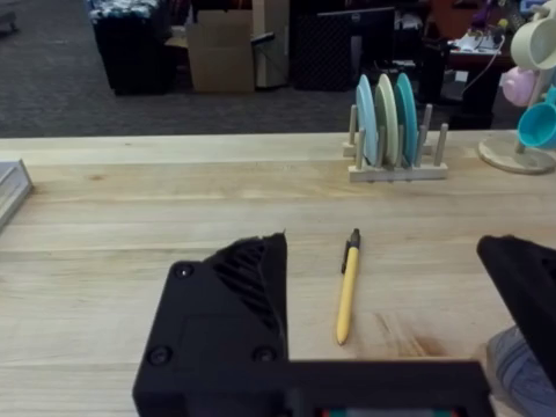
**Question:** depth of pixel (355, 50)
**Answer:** 314.3 centimeters.

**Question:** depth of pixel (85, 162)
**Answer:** 60.3 centimeters.

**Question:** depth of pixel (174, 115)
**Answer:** 288.0 centimeters.

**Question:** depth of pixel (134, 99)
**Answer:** 314.7 centimeters.

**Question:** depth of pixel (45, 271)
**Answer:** 42.3 centimeters.

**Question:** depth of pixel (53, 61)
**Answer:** 388.6 centimeters.

